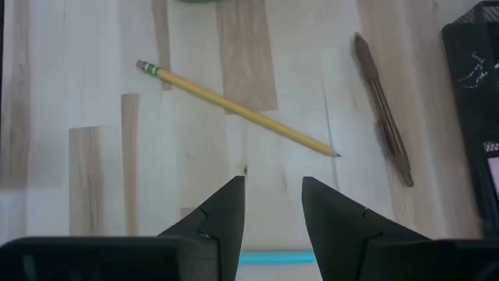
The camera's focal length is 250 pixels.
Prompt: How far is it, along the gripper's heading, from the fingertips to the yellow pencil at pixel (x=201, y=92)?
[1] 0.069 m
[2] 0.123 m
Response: [2] 0.123 m

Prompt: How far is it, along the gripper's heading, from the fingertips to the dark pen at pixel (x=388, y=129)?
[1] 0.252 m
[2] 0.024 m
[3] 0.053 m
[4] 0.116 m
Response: [4] 0.116 m

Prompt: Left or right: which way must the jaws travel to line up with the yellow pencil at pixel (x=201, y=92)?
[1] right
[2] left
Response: [2] left

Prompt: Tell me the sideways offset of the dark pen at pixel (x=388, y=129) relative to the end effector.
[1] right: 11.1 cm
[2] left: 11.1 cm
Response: [1] right: 11.1 cm

